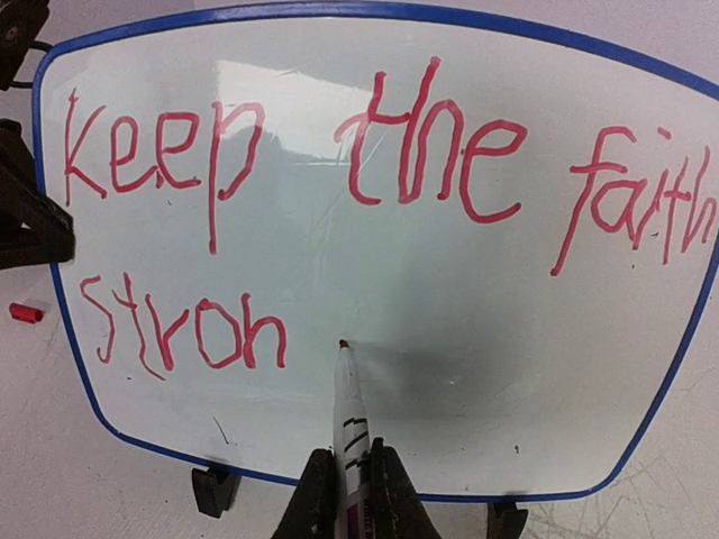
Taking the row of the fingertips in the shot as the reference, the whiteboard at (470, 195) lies above it.
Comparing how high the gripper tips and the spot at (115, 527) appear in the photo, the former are higher.
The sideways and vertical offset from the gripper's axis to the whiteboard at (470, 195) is 3.6 cm to the right and 5.8 cm up.
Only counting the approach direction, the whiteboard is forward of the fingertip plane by 5.4 cm.
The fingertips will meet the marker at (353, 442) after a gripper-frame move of 0.2 cm to the left, 0.7 cm up and 0.3 cm forward.
